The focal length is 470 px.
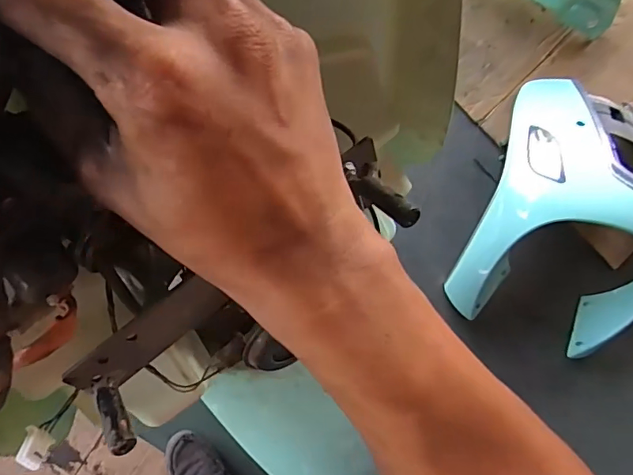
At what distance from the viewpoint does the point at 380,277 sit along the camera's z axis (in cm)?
16.9

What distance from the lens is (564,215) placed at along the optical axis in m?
1.05

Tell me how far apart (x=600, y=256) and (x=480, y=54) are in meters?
0.57

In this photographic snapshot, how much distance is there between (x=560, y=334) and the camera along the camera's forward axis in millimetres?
1176

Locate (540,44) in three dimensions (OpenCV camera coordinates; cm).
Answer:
(55.5, -48.6, 123.3)

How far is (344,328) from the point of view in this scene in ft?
0.53

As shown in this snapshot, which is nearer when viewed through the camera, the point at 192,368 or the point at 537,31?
the point at 192,368

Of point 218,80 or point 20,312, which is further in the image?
point 20,312

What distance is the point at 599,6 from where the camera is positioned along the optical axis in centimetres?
120.8

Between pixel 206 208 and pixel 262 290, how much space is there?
0.04 meters

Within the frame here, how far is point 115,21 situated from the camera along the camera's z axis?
0.355 feet

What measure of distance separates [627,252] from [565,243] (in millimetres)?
128

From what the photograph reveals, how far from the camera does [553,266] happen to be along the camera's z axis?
3.852 feet

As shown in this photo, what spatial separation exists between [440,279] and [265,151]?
106.5 centimetres

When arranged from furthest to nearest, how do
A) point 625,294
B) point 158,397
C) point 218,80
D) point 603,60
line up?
point 603,60, point 625,294, point 158,397, point 218,80

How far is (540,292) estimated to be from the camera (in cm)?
116.2

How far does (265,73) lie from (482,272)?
3.468 feet

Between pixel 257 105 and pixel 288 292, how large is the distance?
6.2 cm

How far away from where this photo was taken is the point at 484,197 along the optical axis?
1.12 metres

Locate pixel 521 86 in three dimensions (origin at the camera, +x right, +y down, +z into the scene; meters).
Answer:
(0.503, -0.377, 1.221)

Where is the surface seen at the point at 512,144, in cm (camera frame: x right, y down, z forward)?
(43.5, -21.1, 110.3)

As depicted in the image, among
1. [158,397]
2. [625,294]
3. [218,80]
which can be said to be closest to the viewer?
[218,80]

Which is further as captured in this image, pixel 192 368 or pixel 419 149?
pixel 419 149
